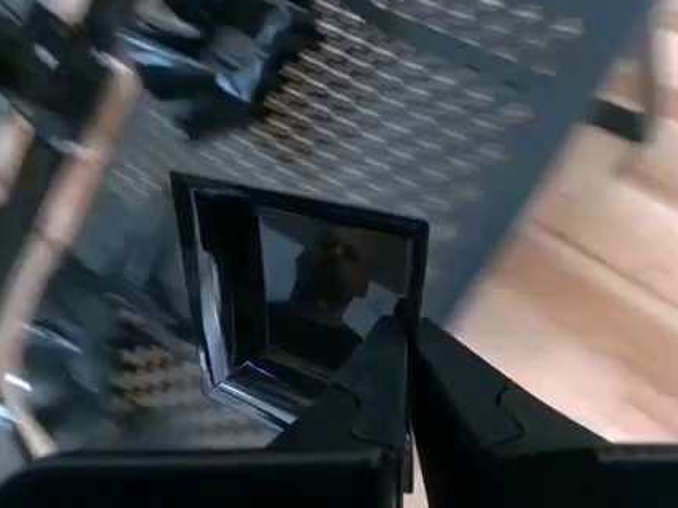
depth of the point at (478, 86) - 0.184 metres
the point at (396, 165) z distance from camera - 0.199 metres
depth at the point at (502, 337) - 0.322 metres
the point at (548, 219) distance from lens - 0.313 metres
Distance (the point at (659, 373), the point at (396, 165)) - 0.196 metres
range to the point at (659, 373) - 0.273 metres
